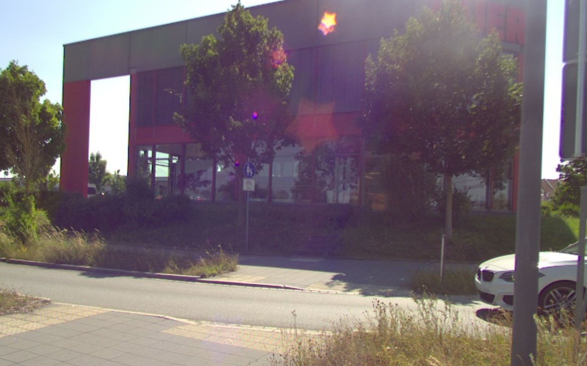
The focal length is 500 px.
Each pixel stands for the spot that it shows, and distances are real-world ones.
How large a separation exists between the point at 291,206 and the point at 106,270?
15229mm

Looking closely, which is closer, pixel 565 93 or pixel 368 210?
pixel 565 93

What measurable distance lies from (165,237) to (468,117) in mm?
11922

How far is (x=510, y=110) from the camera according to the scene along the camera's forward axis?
16968 millimetres

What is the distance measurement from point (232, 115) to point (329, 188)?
23.7 feet

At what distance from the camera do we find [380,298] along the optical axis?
973 cm

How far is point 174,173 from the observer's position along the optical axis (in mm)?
32793

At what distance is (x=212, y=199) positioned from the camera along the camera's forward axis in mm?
28369

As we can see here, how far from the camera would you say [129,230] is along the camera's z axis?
71.4 ft

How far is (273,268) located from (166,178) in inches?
996

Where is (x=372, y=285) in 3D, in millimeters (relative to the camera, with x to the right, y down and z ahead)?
(1715, 2209, 11419)

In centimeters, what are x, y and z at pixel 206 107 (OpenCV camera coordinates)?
(-348, -292, 1986)

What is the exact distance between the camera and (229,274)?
12.3 meters

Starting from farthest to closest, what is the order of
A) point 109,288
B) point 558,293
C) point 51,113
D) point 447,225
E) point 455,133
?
point 51,113
point 447,225
point 455,133
point 109,288
point 558,293

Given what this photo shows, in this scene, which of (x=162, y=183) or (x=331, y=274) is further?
(x=162, y=183)

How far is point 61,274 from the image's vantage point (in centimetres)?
1137

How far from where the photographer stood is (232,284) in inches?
430

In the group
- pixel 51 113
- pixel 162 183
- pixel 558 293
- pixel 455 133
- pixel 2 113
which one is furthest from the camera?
pixel 162 183

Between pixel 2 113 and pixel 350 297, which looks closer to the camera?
pixel 350 297

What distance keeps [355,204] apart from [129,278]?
1564 centimetres

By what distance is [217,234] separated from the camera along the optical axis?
20.4 metres

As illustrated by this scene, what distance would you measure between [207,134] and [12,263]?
9.91 metres

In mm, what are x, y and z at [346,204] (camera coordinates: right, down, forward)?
(2614, 1101, 26493)
